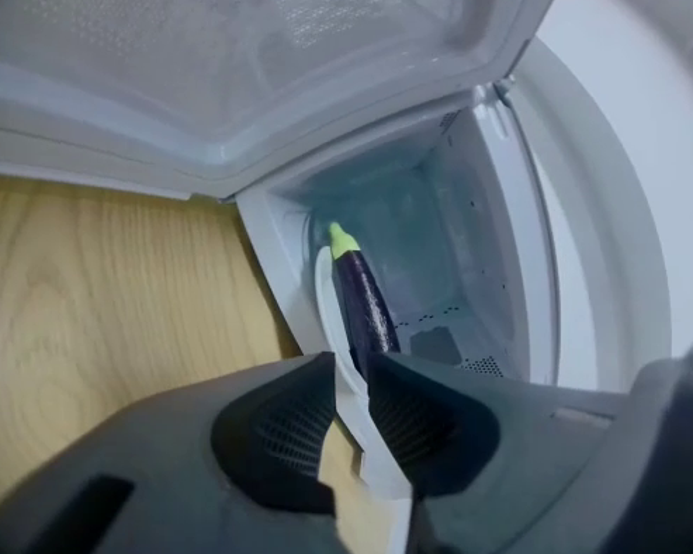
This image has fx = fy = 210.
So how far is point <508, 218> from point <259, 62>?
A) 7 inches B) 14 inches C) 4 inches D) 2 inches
A
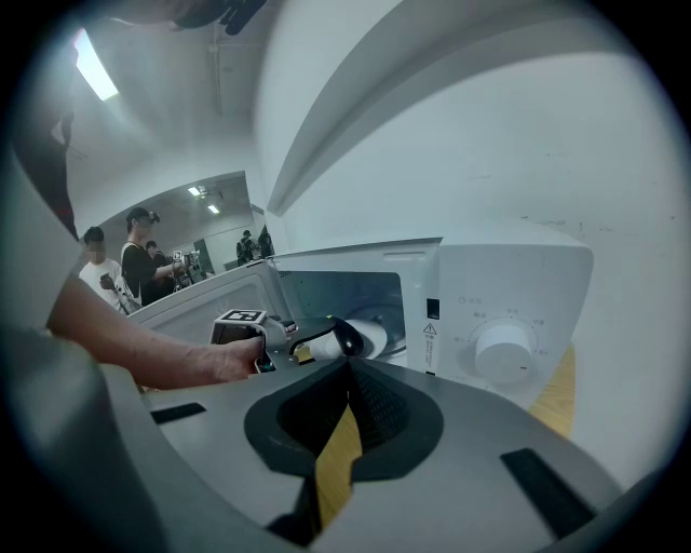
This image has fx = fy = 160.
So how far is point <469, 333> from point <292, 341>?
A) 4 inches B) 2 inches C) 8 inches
C
